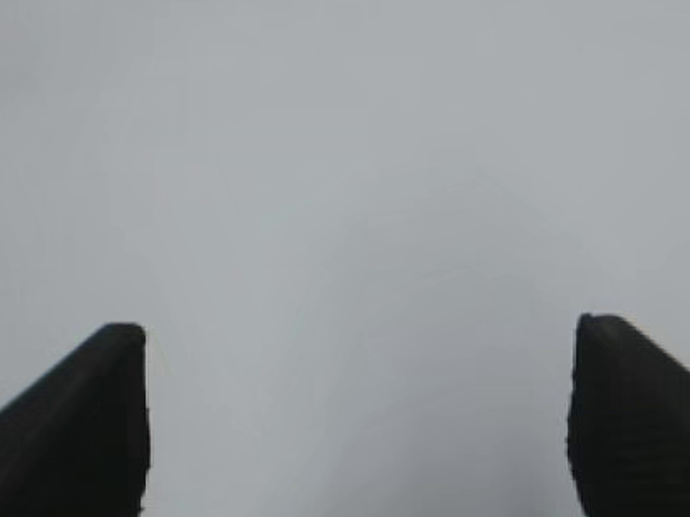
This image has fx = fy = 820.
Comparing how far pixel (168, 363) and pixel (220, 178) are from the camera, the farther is pixel (220, 178).
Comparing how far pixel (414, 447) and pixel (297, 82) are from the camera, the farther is pixel (297, 82).
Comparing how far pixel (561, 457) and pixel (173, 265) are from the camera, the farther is pixel (173, 265).
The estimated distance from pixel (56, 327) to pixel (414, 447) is 17.7 centimeters.
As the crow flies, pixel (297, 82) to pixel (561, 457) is 25.6 centimeters.
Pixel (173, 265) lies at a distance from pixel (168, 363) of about 5.4 centimeters.
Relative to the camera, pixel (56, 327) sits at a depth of 39.5 centimeters.
